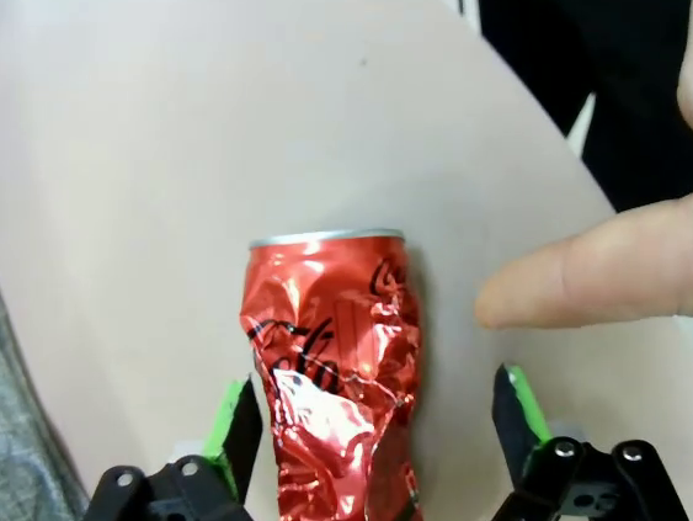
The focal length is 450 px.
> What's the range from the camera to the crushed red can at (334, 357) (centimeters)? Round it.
12 cm.
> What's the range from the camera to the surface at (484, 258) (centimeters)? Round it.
16 cm.
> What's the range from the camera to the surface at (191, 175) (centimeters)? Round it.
19 cm.
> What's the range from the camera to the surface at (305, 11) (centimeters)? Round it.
18 cm.
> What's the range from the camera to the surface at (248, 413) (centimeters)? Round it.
13 cm.
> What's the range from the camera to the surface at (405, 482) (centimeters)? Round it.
12 cm.
